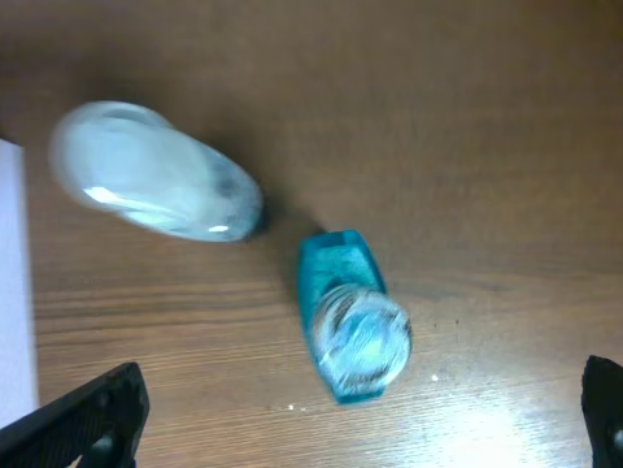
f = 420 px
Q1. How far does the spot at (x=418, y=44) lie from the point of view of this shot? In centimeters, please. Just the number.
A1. 32.0

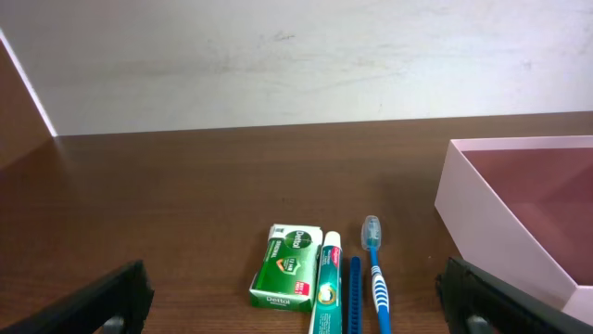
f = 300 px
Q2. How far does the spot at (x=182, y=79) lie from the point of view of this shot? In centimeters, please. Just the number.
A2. 59.0

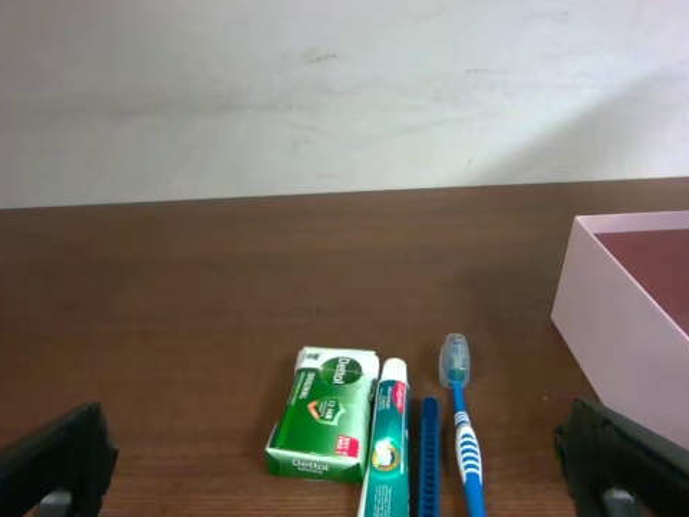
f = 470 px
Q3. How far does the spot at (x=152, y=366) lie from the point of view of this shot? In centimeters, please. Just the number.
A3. 36.3

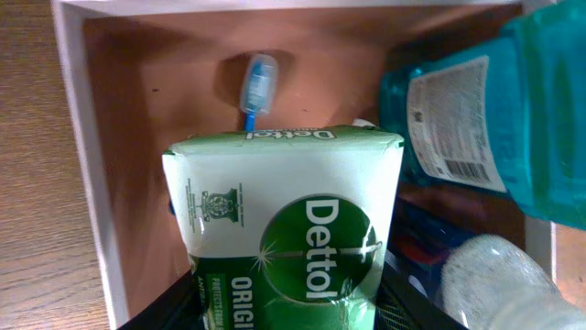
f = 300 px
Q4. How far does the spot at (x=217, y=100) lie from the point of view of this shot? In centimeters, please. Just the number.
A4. 19.5

